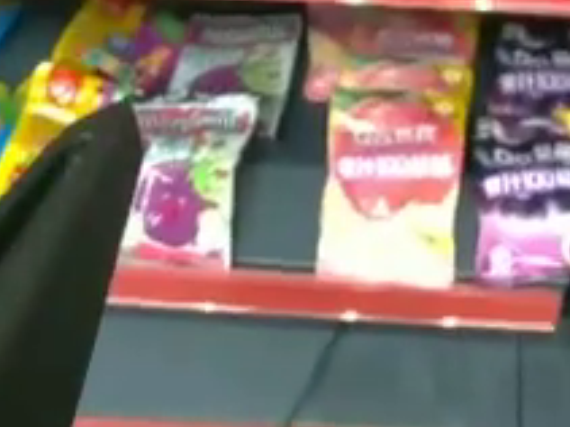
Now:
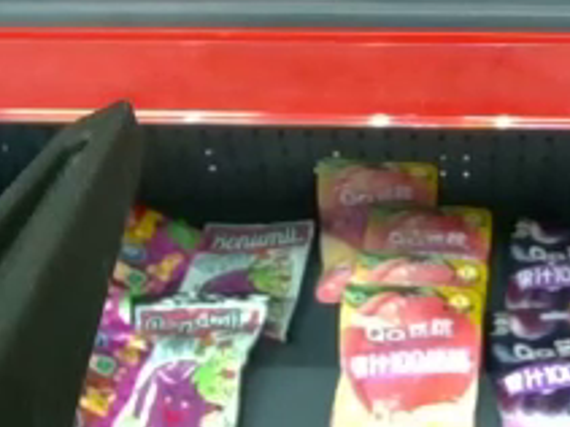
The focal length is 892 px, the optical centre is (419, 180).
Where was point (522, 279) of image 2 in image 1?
[506, 83]
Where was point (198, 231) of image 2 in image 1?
[185, 22]
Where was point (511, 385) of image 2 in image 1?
[490, 188]
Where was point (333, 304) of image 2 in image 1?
[322, 102]
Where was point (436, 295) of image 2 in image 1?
[421, 101]
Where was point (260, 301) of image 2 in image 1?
[251, 101]
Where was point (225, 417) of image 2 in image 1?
[221, 213]
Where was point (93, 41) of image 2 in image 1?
out of view
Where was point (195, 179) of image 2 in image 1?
out of view
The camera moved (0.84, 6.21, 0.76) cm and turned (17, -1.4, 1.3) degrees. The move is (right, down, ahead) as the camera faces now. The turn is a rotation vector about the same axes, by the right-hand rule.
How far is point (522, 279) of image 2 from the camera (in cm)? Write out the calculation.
Match in image 1: (506, 83)
Lens distortion: small
With the camera's turn undone = (506, 83) rotated by (-17, 1.4, -1.3) degrees = (530, 348)
Shift in y = 348 - 279 = 69 px
Pixels from centre = 348 - 180 = 168 px
Depth = (focal length * move down - pixels from centre * move ahead) / shift = (892 * 6.21 - 168 * 0.76) / 69 = (5539.32 - 127.68) / 69 = 5411.64 / 69 = 78.4 cm
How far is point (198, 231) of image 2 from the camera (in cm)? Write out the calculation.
Match in image 1: (185, 22)
Lens distortion: small
With the camera's turn undone = (185, 22) rotated by (-17, 1.4, -1.3) degrees = (209, 294)
Shift in y = 294 - 231 = 63 px
Pixels from centre = 294 - 180 = 114 px
Depth = (focal length * move down - pixels from centre * move ahead) / shift = (892 * 6.21 - 114 * 0.76) / 63 = (5539.32 - 86.64) / 63 = 5452.68 / 63 = 86.6 cm
